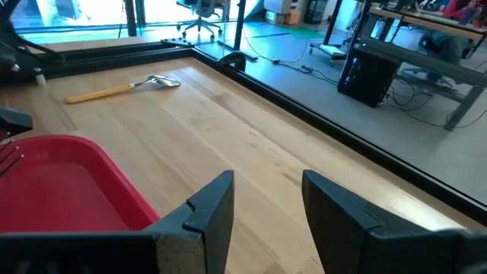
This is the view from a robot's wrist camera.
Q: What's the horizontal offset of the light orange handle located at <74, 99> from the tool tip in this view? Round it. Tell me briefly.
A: 29 centimeters to the left, more or less.
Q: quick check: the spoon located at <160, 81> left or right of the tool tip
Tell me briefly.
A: Left.
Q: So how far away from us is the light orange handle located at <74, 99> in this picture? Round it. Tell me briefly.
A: Close to 39 centimeters.
